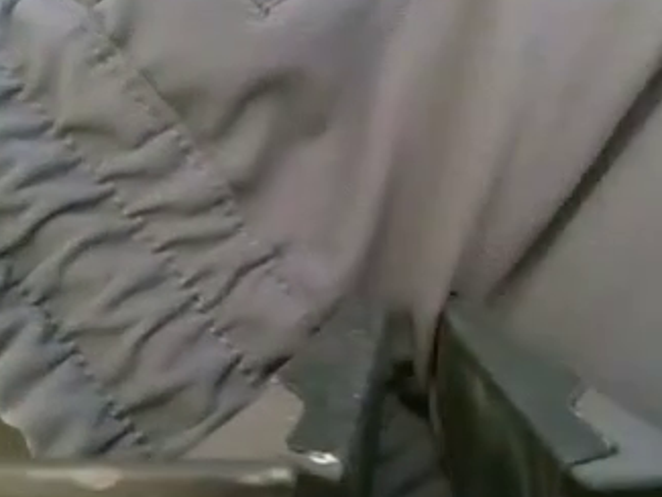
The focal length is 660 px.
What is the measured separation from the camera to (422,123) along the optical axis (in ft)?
0.374

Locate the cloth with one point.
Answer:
(369, 298)

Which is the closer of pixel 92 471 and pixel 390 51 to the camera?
pixel 92 471

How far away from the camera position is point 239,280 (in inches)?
4.43

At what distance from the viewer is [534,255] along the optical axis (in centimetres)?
11.3

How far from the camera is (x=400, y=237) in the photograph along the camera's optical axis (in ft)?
0.368

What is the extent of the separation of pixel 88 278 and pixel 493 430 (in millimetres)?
74

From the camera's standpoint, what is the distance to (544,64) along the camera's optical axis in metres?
0.111

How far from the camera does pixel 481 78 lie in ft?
0.370

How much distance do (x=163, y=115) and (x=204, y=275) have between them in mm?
31

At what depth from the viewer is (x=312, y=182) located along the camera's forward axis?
0.116 meters

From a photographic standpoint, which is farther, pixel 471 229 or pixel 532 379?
pixel 471 229

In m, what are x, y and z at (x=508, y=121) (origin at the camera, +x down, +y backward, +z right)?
(-0.022, -0.111, 0.030)

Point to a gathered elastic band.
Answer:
[17,227]

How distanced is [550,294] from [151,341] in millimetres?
67

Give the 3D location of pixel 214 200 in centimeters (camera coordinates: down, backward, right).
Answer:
(-0.8, -11.6, -2.0)

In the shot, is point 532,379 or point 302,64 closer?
point 532,379

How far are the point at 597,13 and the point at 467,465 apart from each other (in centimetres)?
7.8

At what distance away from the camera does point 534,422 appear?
65mm
